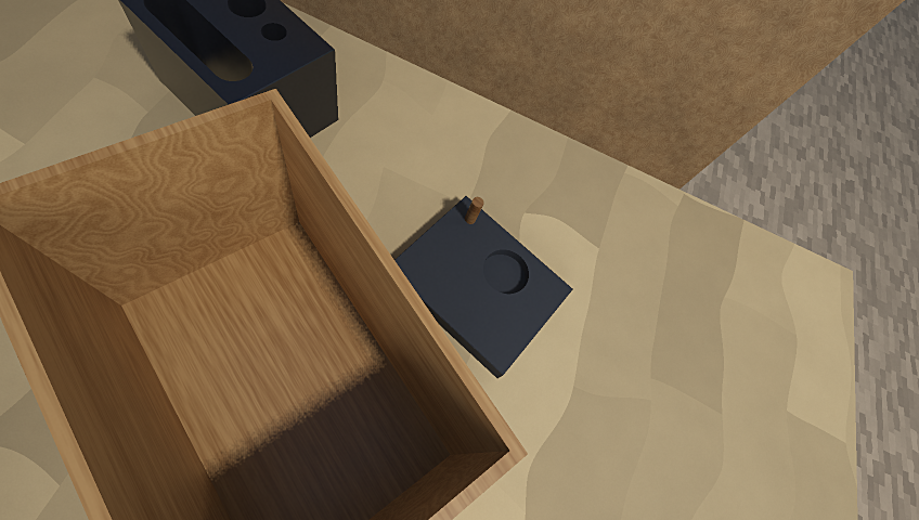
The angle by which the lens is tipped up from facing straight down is 26 deg.
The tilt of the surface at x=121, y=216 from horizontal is 90 deg.
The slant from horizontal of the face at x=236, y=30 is 0 deg.
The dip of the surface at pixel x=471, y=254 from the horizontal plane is 0 deg.
